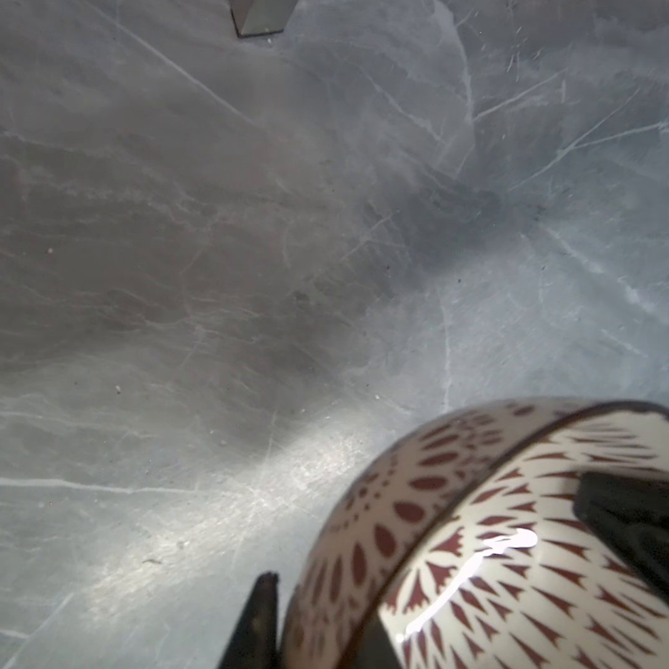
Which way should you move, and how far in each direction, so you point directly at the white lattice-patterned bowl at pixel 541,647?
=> 6.7cm right, 3.9cm down.
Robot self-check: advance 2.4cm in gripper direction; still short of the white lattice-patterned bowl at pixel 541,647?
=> No.
